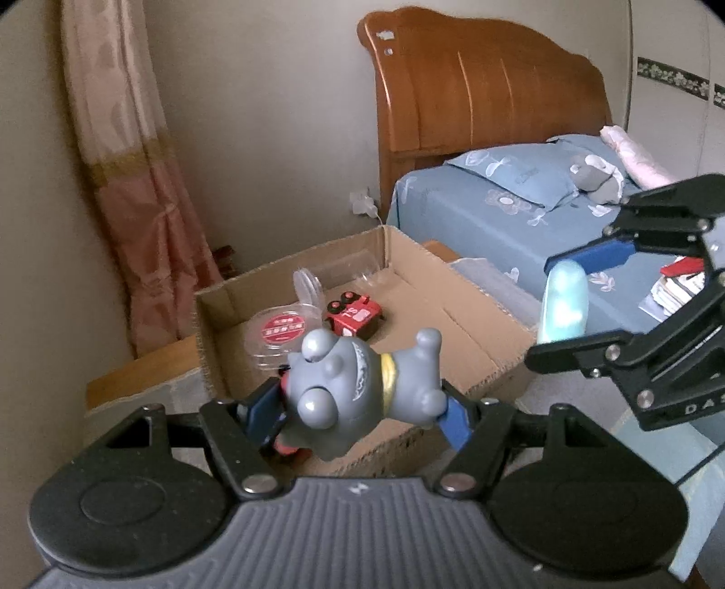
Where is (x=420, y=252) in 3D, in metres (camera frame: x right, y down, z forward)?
(0.069, -0.058, 0.370)

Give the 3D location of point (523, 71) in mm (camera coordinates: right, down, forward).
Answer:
(744, -1052, 1123)

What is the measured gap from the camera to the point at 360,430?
0.13 metres

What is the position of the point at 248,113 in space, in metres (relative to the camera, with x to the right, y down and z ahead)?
(-0.353, -0.617, 0.929)

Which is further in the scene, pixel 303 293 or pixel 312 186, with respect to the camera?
pixel 312 186

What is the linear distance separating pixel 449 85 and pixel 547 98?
0.65 m

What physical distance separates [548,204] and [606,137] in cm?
82.8

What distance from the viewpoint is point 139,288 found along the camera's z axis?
28.86 inches

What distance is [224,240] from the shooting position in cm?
113.0

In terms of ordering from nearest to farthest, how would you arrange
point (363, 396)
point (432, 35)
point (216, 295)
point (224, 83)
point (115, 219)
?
point (363, 396), point (216, 295), point (115, 219), point (224, 83), point (432, 35)

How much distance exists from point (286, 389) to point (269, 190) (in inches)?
43.52

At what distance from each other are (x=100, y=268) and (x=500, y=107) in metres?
1.49

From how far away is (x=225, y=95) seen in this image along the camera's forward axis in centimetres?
85.8

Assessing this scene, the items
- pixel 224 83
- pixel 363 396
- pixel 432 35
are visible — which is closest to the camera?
pixel 363 396

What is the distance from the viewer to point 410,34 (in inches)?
34.98

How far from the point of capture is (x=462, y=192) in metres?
0.95

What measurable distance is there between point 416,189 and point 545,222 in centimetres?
41.3

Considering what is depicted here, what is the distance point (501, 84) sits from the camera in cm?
110.0

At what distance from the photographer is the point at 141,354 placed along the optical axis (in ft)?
2.26

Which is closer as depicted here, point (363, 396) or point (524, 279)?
point (363, 396)

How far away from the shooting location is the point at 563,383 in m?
0.30

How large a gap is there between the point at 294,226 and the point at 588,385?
1130 millimetres

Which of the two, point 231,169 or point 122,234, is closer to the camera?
point 122,234
